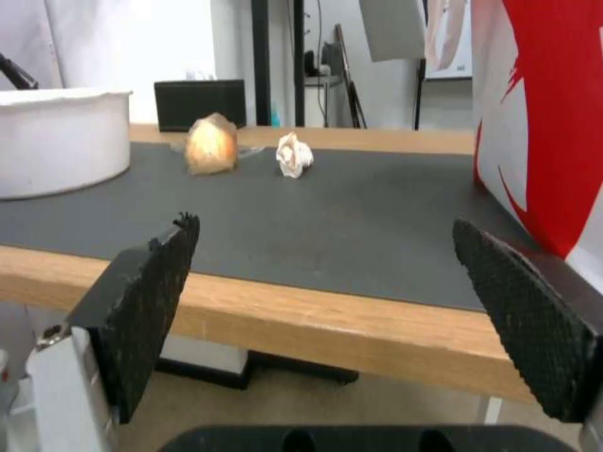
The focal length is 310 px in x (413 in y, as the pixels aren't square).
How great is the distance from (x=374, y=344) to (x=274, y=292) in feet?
0.257

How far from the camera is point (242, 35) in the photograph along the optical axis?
1.034 m

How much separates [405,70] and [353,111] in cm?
53.9

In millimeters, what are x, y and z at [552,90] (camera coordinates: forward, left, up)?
(196, -160, 62)

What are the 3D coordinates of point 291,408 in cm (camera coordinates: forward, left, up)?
(113.1, 3.9, -51.9)

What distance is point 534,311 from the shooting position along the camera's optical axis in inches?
3.30

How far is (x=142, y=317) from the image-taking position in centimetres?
8.4

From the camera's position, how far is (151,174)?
0.458 metres

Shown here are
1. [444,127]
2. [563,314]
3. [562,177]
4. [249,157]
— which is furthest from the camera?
[444,127]

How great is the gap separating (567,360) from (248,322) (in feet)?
0.603

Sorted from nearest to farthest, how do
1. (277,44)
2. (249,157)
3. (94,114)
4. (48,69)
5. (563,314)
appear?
(563,314), (94,114), (249,157), (48,69), (277,44)

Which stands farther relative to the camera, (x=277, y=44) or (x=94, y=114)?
(x=277, y=44)

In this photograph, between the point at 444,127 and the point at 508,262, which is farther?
the point at 444,127

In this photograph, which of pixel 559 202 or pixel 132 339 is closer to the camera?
pixel 132 339

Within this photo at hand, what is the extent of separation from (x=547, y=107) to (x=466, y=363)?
0.136m

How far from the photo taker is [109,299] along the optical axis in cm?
7.6

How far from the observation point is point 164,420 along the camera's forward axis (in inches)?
43.49

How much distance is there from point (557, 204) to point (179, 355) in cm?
134.2

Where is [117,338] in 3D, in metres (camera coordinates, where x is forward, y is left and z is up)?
(0.073, 0.044, -0.021)

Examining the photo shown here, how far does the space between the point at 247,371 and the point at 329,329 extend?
1131mm

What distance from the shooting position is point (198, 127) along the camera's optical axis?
46.1cm

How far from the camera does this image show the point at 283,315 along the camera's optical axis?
0.217 m

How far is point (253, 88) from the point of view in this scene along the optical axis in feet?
3.751
